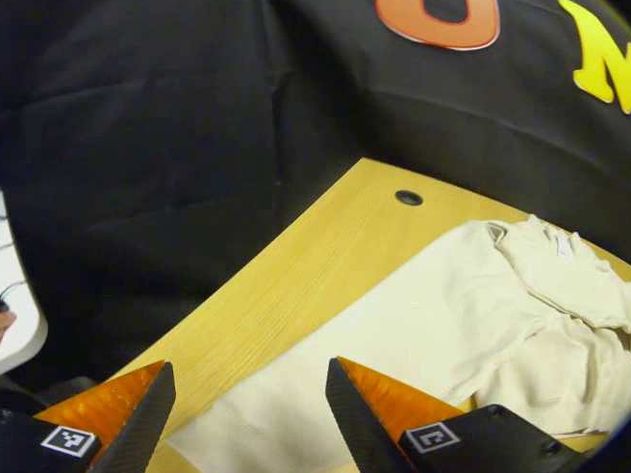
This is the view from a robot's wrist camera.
The actual distance between the table at x=276, y=289 and the garment at x=507, y=338 is close to 10.4 inches.
The depth at the garment at x=507, y=338 is 10.5 inches.
The camera is separated from the point at x=453, y=37 by 17.9 inches.
distance from the point at x=138, y=203 to the point at x=99, y=323 is roughly 18.1 inches
Comparing the table at x=276, y=289 with the point at x=235, y=24, the object at greater depth is the point at x=235, y=24.
